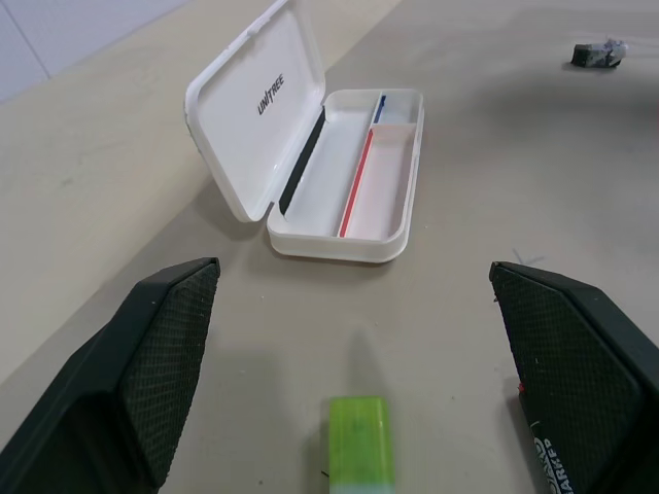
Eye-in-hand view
**Question:** quick check: point x=158, y=456 or point x=235, y=209 closer to cam?
**Answer:** point x=158, y=456

**Question:** whats closer to the camera point x=376, y=192 or point x=472, y=449
**Answer:** point x=472, y=449

**Question:** What's the 3D distance point x=158, y=456 to point x=409, y=451, in m? Number only.
**Answer:** 0.11

